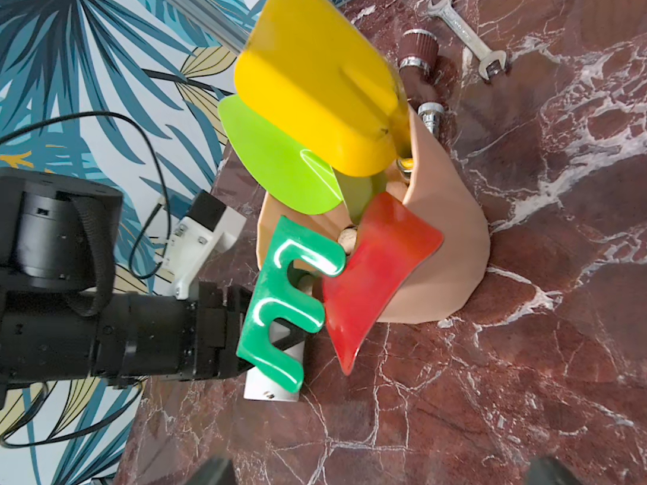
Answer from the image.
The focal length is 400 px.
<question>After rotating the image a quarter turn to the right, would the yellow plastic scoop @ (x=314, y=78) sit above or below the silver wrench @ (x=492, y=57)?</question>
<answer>above</answer>
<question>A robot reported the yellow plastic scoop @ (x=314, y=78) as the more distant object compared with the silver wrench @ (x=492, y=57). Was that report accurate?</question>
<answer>no</answer>
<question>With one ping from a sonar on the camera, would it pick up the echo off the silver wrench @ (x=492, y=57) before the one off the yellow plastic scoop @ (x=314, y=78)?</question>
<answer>no</answer>
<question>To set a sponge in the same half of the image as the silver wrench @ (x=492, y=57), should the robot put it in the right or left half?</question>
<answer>right</answer>
